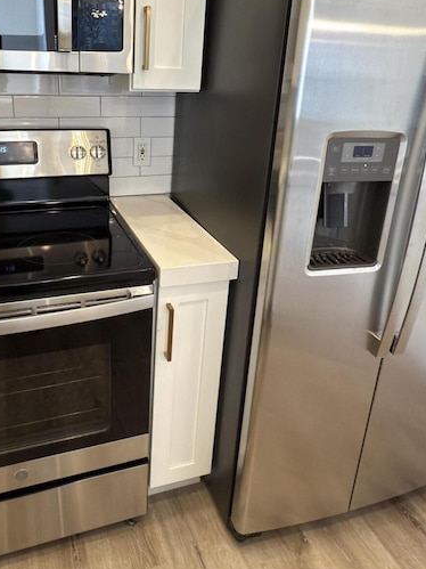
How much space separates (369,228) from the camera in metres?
1.36

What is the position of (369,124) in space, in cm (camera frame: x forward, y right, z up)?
(116, 37, 38)

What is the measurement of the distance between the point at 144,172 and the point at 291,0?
36.8 inches

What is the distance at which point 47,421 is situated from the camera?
1383 mm

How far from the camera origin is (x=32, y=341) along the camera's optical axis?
1.23 metres

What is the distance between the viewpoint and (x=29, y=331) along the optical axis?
120 cm

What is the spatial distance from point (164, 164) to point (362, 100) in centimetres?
90

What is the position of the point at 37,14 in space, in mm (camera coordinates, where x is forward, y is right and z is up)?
(1154, -452, 694)

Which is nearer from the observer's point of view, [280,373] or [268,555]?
[280,373]

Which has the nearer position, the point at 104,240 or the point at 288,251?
the point at 288,251

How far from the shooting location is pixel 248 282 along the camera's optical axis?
4.46 ft

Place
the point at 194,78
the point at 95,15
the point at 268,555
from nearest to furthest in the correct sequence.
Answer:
the point at 95,15
the point at 194,78
the point at 268,555

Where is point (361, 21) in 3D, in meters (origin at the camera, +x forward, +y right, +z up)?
(1.05, 0.33, 0.58)

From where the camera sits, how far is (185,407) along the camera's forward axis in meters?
1.59

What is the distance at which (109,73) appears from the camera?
1323mm

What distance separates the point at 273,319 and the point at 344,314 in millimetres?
209

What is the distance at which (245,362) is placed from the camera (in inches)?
56.8

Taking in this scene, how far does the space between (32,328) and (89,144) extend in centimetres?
75

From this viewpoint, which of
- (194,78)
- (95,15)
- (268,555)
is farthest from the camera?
(268,555)

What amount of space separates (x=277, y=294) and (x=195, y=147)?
24.8 inches

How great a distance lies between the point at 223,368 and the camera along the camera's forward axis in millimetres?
1580

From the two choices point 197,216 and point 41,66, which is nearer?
point 41,66

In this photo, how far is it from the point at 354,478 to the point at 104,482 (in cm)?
79
